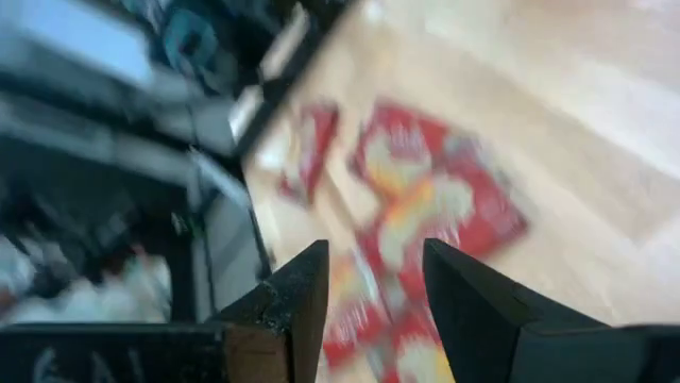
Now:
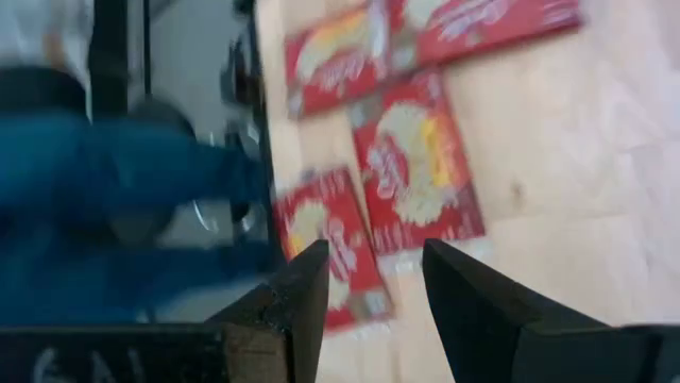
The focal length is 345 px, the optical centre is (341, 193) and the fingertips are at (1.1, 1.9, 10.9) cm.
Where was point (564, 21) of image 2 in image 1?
[514, 221]
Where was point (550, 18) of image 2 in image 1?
[504, 222]
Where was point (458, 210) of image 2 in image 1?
out of view
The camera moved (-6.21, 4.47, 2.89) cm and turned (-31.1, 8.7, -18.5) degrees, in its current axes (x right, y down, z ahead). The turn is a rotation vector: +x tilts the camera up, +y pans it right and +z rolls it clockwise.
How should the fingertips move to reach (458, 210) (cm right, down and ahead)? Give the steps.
Same point in image 1: out of view, so can't triangulate
Depth ~ 29.2 cm
Right of the camera = (x - centre x) * depth / focal length = (458 - 341) * 29.2 / 345 = 9.9 cm
Down from the camera = (y - centre y) * depth / focal length = (210 - 193) * 29.2 / 345 = 1.4 cm
Offset = (right, down, depth) - fingertips = (9.9, 1.4, 29.2) - (1.1, 1.9, 10.9) = (8.8, -0.5, 18.3) cm
Is that point where the fingertips would close? no
